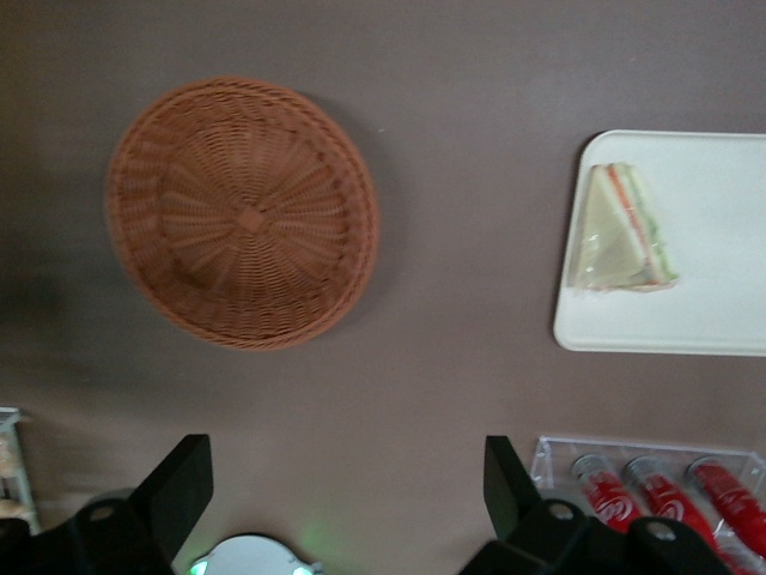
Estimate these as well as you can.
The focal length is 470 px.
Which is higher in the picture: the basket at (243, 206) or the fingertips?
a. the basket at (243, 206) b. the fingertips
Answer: a. the basket at (243, 206)
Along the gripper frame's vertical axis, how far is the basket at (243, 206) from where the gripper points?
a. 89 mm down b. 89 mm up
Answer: b. 89 mm up
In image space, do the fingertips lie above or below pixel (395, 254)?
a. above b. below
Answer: b. below
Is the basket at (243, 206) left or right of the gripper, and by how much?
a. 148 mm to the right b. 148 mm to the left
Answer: b. 148 mm to the left
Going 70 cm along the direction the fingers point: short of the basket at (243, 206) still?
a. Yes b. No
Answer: b. No
